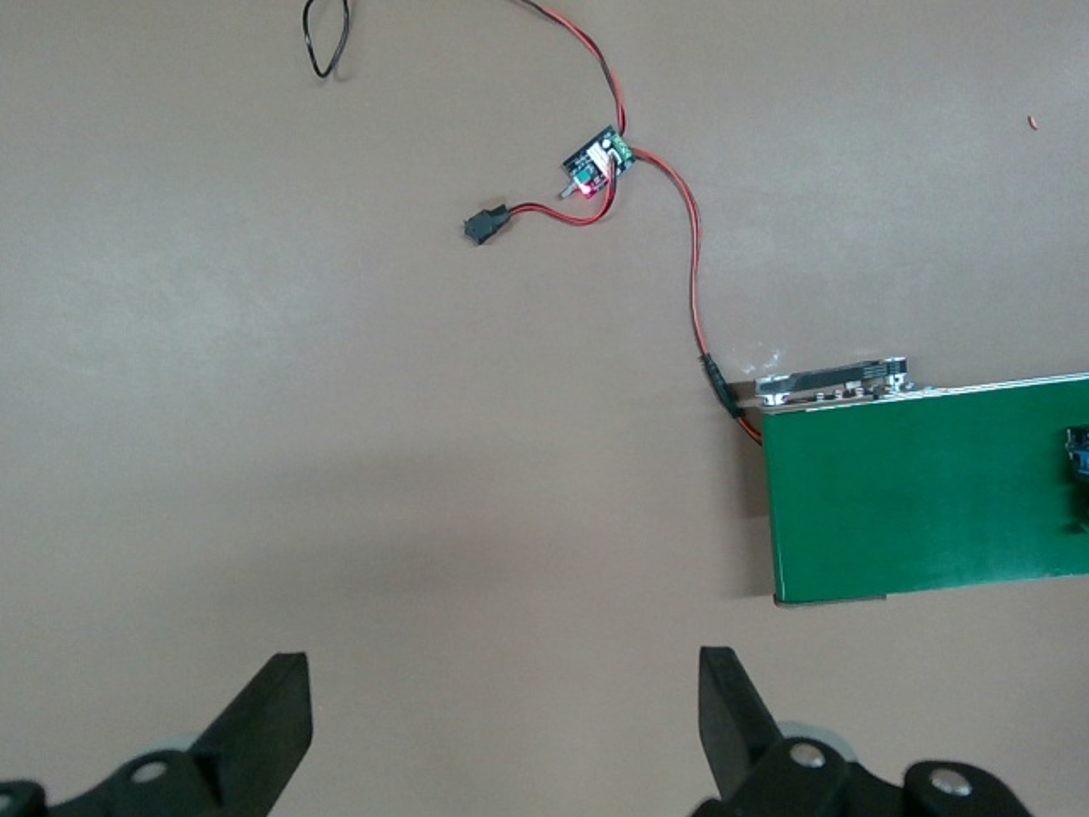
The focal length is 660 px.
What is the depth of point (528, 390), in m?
0.566
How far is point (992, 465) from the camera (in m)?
0.481
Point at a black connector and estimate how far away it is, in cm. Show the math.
Location: (485, 222)
Edges: (469, 236), (506, 205)
Apparent size = sqrt((506 - 469)**2 + (236 - 205)**2) = 48 px
Real size ~ 3.9 cm
Distance from the camera = focal length * real size / apparent size = 660 * 3.9 / 48 = 53.6 cm
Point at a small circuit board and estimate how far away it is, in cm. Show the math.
Location: (587, 165)
Edges: (560, 193), (624, 142)
Apparent size = sqrt((624 - 560)**2 + (193 - 142)**2) = 82 px
Real size ~ 6.4 cm
Distance from the camera = focal length * real size / apparent size = 660 * 6.4 / 82 = 51.5 cm
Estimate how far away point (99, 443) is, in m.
0.597
